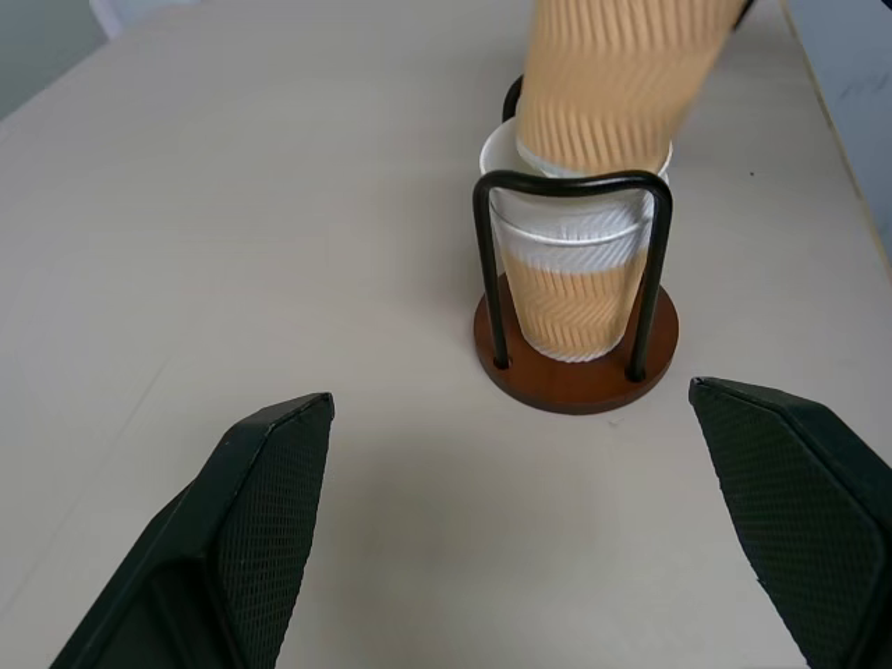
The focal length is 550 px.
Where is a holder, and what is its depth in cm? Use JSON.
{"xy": [595, 386], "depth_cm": 25.0}
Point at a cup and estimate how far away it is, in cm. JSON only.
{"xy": [618, 68], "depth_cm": 15.2}
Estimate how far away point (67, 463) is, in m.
0.274
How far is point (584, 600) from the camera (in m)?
0.206
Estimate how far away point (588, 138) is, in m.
0.171
